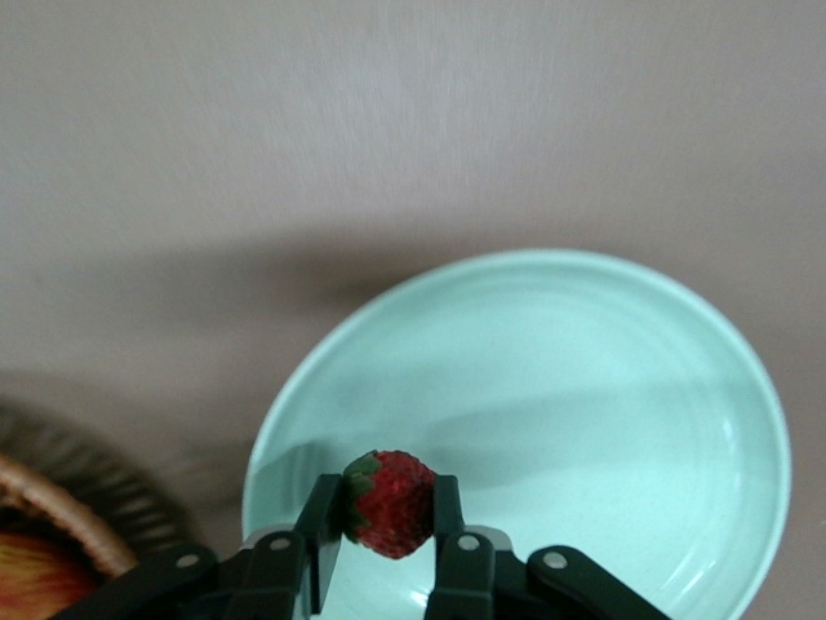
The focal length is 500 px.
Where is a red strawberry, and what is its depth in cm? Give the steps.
Position in the image: (389, 485)
Endpoints: (389, 451), (389, 557)
Size in pixels = 557 - 451 = 106 px
Physical size ≈ 3.2 cm
Distance from the camera = focal length × physical size / size in pixels = 500 × 3.2 / 106 = 15.1 cm
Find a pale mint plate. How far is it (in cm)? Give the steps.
Position in the image: (603, 416)
Endpoints: (297, 369), (789, 467)
Size in pixels = √((789 - 297)² + (467 - 369)²) = 502 px
Physical size ≈ 17.9 cm
Distance from the camera = focal length × physical size / size in pixels = 500 × 17.9 / 502 = 17.8 cm
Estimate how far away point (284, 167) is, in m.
0.170
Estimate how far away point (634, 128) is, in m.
0.174
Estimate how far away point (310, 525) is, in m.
0.128
